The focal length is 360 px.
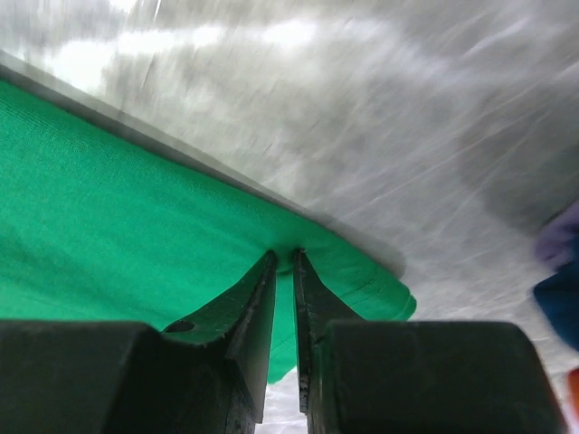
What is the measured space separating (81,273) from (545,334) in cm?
23.8

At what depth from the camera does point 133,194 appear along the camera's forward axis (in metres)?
0.12

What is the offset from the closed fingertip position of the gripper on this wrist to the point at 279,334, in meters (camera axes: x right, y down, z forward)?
(-0.004, 0.045, 0.040)

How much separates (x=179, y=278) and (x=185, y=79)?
9.4 cm

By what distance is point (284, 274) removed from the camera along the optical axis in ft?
0.50

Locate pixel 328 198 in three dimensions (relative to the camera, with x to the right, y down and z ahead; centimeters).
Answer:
(1.1, -0.6, 12.7)

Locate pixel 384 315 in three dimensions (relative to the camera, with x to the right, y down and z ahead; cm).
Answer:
(4.2, 4.7, 16.7)

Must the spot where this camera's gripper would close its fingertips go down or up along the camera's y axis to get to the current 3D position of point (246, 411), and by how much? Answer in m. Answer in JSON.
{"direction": "down", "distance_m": 0.036}

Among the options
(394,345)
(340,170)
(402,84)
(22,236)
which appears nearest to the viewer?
(394,345)

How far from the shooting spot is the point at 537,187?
12.1 centimetres

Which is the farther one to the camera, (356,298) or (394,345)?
(356,298)

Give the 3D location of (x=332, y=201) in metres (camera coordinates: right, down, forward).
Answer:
(0.013, -0.005, 0.128)

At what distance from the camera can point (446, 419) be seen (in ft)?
0.09

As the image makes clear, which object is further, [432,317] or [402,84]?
[432,317]

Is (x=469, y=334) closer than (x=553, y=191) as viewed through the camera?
Yes

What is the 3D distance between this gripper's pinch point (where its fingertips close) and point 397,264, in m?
0.05

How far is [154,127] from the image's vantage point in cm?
10.8

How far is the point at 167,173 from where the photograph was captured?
0.385 ft

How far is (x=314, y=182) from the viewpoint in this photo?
0.12 meters

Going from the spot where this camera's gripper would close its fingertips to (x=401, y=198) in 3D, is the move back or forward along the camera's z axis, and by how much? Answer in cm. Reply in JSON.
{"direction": "back", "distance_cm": 2.3}

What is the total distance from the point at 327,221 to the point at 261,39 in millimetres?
68

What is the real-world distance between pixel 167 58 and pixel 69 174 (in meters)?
0.06

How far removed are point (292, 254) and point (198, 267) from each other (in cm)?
4.3

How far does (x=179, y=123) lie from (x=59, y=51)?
0.112 feet

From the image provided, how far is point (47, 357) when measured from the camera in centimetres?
3.2

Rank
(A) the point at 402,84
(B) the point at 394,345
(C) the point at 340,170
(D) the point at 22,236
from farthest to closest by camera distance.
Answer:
(D) the point at 22,236
(C) the point at 340,170
(A) the point at 402,84
(B) the point at 394,345

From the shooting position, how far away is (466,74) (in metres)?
0.09
